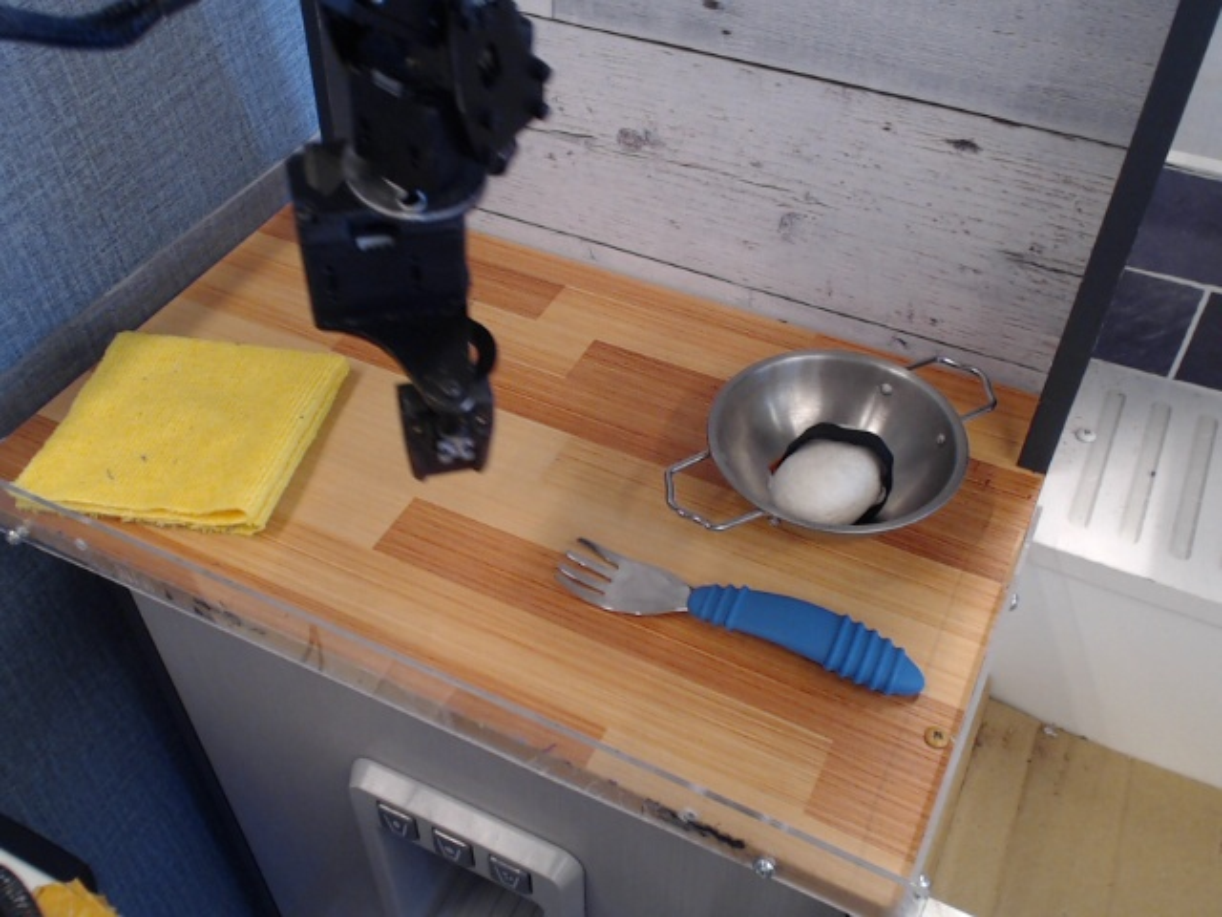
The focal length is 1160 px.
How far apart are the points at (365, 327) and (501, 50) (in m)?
0.098
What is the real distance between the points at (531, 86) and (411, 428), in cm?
10.8
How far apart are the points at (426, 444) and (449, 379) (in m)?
0.033
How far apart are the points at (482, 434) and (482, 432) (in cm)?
0.1
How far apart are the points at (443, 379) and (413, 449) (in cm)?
3.6
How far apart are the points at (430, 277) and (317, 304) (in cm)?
3.4
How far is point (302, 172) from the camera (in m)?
0.318
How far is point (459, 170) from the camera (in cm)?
31.6
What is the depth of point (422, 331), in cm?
34.7
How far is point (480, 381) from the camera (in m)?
0.358
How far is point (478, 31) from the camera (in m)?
0.271
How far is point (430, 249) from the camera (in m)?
0.333
